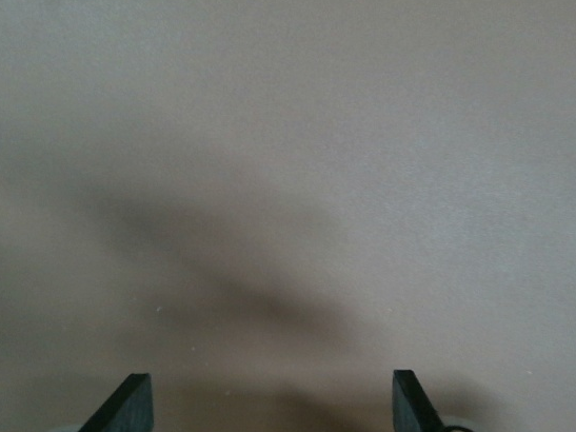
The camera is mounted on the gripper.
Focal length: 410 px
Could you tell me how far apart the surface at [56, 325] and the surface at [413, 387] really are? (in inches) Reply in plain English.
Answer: The surface at [56, 325] and the surface at [413, 387] sit about 8.2in from each other.
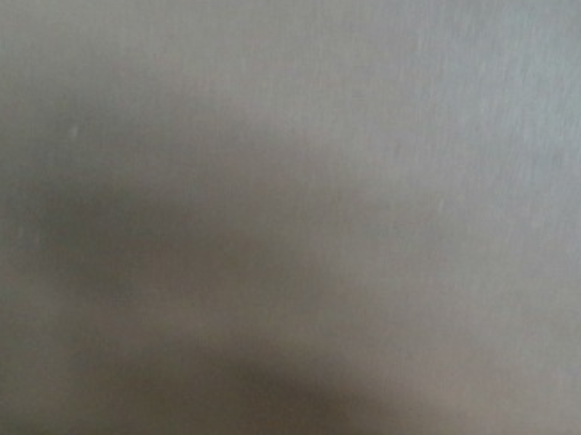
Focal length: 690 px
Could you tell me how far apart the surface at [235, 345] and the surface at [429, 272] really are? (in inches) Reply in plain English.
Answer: The surface at [235, 345] and the surface at [429, 272] sit about 2.5in from each other.
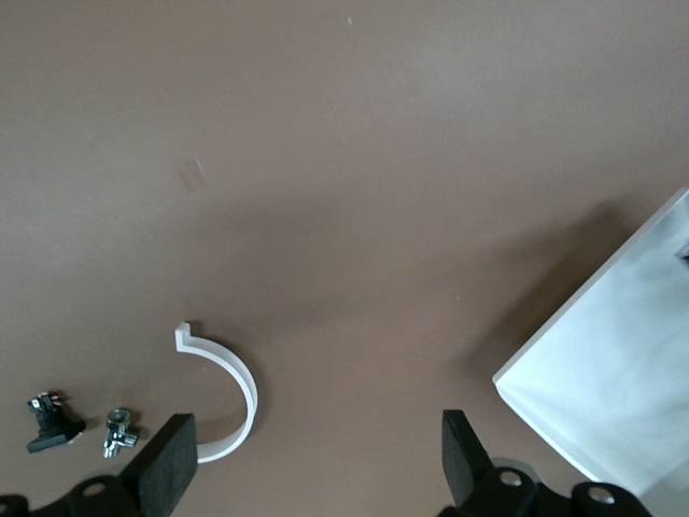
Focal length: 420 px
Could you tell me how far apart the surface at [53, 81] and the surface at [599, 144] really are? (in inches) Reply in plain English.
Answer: The surface at [53, 81] and the surface at [599, 144] sit about 21.4in from each other.
